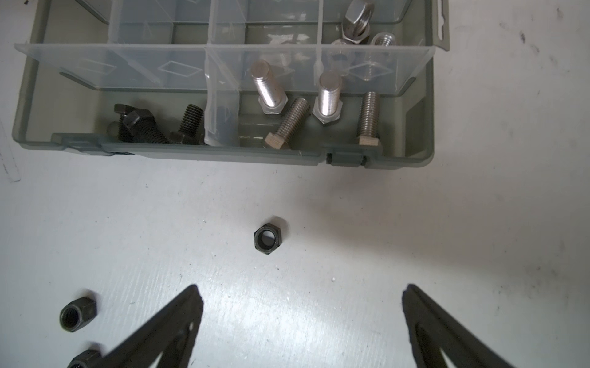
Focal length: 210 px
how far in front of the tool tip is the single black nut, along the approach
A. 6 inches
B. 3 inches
B
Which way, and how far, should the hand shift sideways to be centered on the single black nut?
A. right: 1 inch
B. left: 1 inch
B
